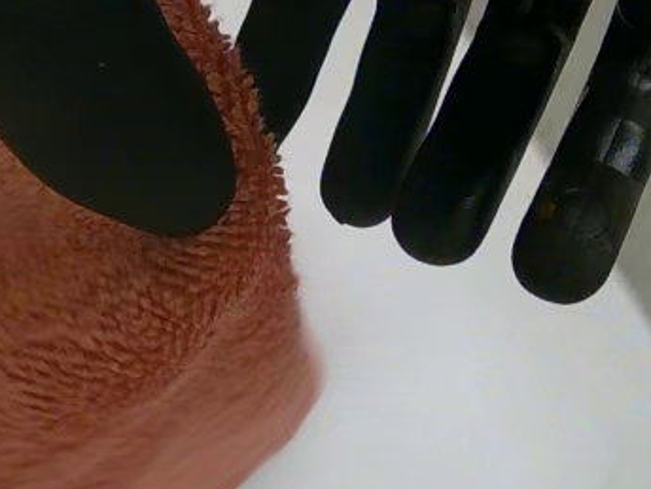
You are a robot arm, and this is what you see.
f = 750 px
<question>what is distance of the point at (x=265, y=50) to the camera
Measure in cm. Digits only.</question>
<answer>14.6</answer>
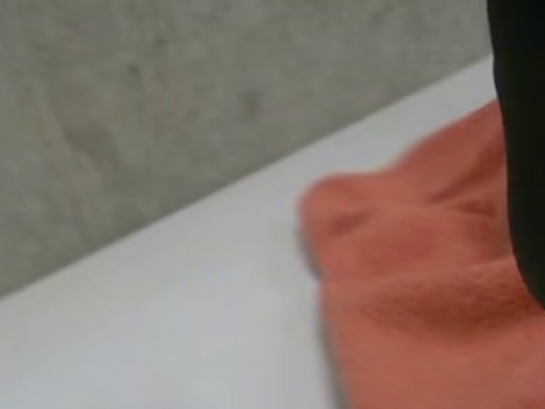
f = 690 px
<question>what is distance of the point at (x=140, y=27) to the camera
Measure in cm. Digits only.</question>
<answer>67.3</answer>
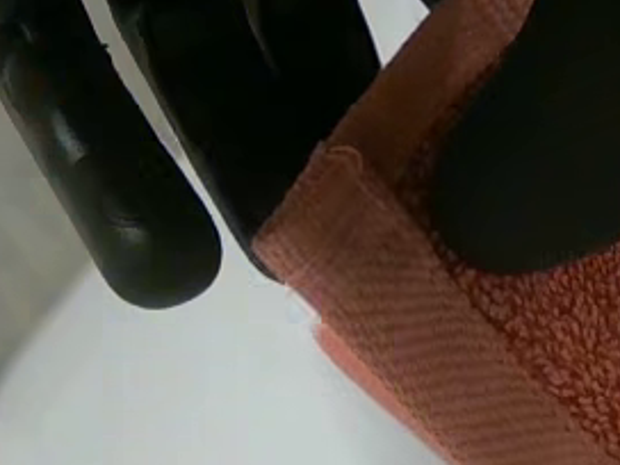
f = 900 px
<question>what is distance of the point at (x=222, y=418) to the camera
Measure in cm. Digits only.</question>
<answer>41.9</answer>
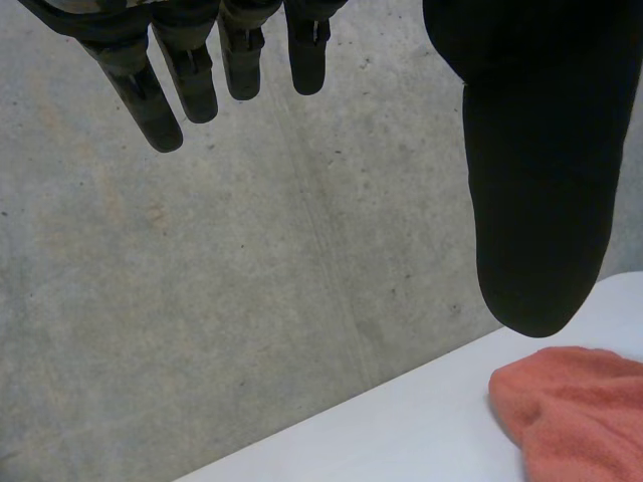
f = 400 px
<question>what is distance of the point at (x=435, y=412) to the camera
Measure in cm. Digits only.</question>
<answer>57.8</answer>
